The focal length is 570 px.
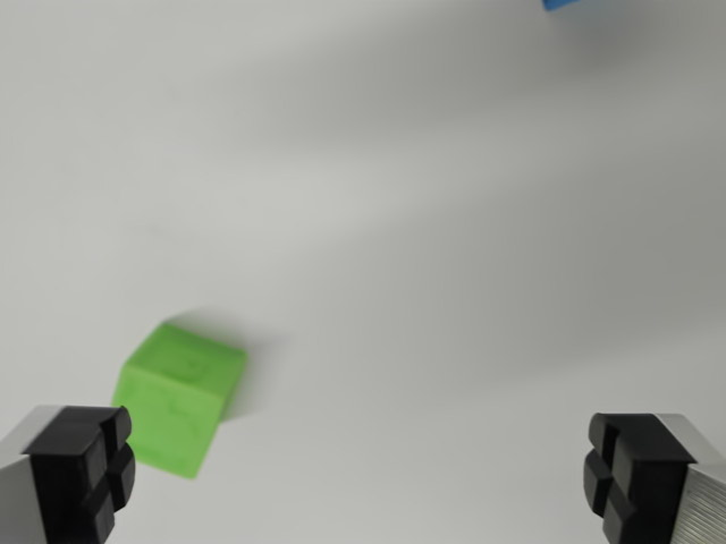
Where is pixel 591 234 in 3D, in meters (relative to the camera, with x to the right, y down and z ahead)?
(0.124, -0.022, 0.324)

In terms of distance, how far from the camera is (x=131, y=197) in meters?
0.32

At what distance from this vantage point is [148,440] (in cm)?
31.3

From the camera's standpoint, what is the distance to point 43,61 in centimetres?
30.3

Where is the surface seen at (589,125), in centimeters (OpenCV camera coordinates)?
(11.5, -7.9, 30.6)

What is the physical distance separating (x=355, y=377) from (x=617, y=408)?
0.16 meters

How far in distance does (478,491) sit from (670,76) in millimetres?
271

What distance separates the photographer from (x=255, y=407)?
1.193 ft

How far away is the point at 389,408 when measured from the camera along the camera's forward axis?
36.2cm

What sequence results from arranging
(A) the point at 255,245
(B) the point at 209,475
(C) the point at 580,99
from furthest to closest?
(B) the point at 209,475 → (A) the point at 255,245 → (C) the point at 580,99

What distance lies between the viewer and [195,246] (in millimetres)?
332

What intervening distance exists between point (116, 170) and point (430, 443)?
0.817ft

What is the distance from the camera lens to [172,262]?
1.100 feet

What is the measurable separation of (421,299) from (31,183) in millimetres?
230

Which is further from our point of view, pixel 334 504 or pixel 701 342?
pixel 334 504

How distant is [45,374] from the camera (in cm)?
36.0

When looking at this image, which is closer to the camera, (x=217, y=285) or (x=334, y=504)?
(x=217, y=285)

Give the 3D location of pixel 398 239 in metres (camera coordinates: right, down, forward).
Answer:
(0.016, -0.019, 0.328)

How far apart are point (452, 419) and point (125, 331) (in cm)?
20.8

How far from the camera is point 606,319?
0.34 metres

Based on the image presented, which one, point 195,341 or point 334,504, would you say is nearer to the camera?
point 195,341

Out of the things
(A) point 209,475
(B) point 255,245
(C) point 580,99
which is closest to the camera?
(C) point 580,99

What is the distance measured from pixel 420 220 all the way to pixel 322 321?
84 millimetres
